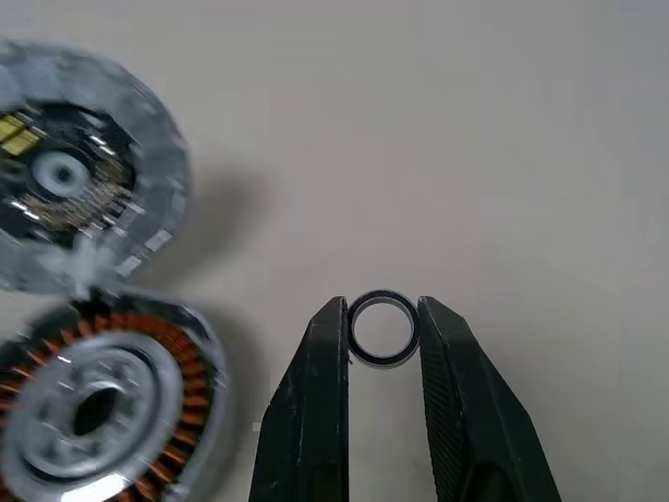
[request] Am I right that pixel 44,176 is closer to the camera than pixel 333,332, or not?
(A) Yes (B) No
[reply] B
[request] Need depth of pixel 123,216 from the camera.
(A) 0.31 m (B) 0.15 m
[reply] B
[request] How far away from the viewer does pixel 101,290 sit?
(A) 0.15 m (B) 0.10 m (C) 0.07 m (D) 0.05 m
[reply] A
